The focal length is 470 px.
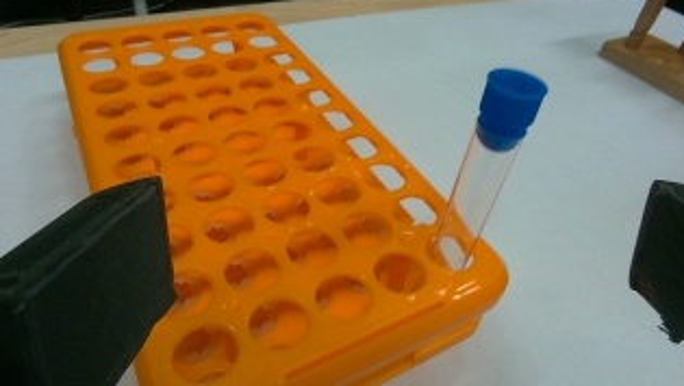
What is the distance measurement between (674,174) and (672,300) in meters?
0.284

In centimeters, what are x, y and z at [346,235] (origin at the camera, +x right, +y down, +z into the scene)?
(0.2, 1.6, 17.7)

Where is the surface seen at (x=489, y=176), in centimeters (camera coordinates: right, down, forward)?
(4.5, -0.5, 14.1)

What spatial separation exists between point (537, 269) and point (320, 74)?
0.154 meters

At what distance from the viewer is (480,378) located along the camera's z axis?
189mm

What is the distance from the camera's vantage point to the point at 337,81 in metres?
0.351

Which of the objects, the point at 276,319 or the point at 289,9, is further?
the point at 289,9

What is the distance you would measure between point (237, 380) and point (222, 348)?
0.55 inches

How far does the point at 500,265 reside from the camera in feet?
0.558

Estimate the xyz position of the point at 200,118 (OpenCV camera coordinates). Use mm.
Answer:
(-65, -35, 219)

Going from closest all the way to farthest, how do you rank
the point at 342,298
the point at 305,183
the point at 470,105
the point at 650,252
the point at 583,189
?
the point at 650,252 → the point at 342,298 → the point at 305,183 → the point at 583,189 → the point at 470,105

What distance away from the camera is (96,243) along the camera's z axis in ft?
0.213

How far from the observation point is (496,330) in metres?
0.206

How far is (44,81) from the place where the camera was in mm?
315

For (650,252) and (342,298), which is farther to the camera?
(342,298)

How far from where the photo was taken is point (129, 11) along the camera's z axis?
174.6cm

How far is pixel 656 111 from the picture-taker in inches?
14.43

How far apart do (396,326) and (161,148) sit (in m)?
0.123

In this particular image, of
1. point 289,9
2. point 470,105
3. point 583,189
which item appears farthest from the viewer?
point 289,9

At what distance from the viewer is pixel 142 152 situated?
0.198m

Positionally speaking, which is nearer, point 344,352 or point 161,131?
point 344,352

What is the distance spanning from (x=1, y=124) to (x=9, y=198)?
0.069 metres

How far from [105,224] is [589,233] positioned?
25.5 cm
